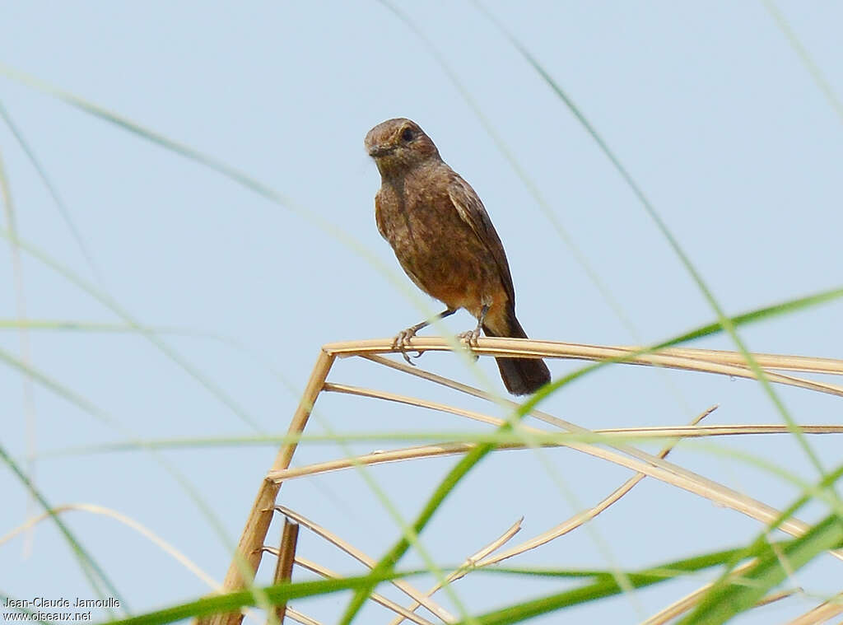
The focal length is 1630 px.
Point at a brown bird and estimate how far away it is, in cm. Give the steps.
Pixel: (446, 244)
Edge pixels: (383, 123), (529, 391)
Size in pixels = sqrt((529 - 383)^2 + (391 - 123)^2) = 305 px
True size ≈ 12.3 cm
Depth = focal length * true size / size in pixels = 1630 * 12.3 / 305 = 65.7 cm
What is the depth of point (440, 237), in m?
0.650
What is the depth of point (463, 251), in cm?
65.1
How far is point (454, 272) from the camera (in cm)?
64.9
